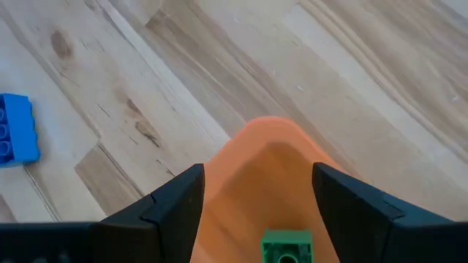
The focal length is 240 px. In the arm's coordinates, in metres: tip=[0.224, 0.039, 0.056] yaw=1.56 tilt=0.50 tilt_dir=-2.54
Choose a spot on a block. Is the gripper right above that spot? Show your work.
Block: at (20, 153)
Spot straight below the gripper: (280, 161)
Error right in the picture ~ -0.228 m
Error up in the picture ~ 0.004 m
Picture right, in the arm's axes = (cos(yaw), sin(yaw)) = (cos(1.56), sin(1.56)) = (0.011, 1.000)
Picture up, in the arm's axes = (-sin(yaw), cos(yaw)) = (-1.000, 0.011)
Move = error right * picture right + error up * picture up = -0.228 * (0.011, 1.000) + 0.004 * (-1.000, 0.011) = (-0.007, -0.228) m
New position = tip + move = (0.224, 0.039) + (-0.007, -0.228) = (0.217, -0.189) m
Distance to move = sqrt((-0.007)**2 + (-0.228)**2) = 0.228 m
Lined up (within 0.02 m)? 0.228 >= 0.02, so no
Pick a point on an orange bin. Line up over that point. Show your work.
Orange bin: at (259, 191)
Spot straight below the gripper: (280, 161)
Error right in the picture ~ -0.016 m
Error up in the picture ~ -0.022 m
Picture right, in the arm's axes = (cos(yaw), sin(yaw)) = (cos(1.56), sin(1.56)) = (0.011, 1.000)
Picture up, in the arm's axes = (-sin(yaw), cos(yaw)) = (-1.000, 0.011)
Move = error right * picture right + error up * picture up = -0.016 * (0.011, 1.000) + (-0.022) * (-1.000, 0.011) = (0.022, -0.016) m
New position = tip + move = (0.224, 0.039) + (0.022, -0.016) = (0.246, 0.023) m
Distance to move = sqrt(0.022**2 + (-0.016)**2) = 0.027 m
Lined up already (within 0.02 m)? 0.027 >= 0.02, so no
